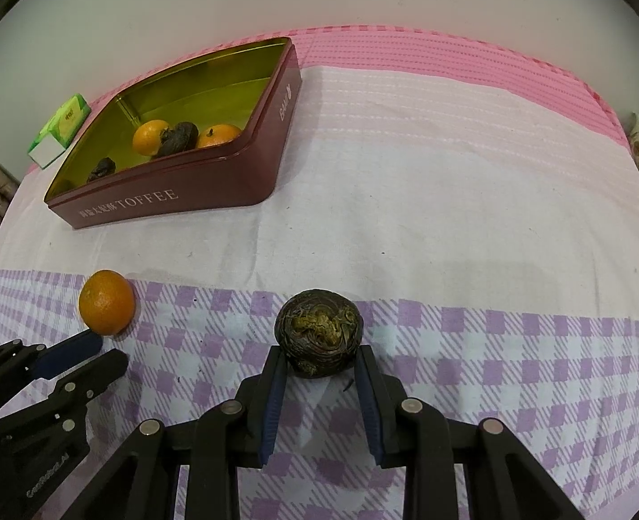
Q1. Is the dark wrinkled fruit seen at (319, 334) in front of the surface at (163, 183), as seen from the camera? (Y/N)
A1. Y

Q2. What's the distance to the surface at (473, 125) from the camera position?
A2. Roughly 18.7 centimetres

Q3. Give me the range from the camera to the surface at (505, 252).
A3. Roughly 13.8 centimetres

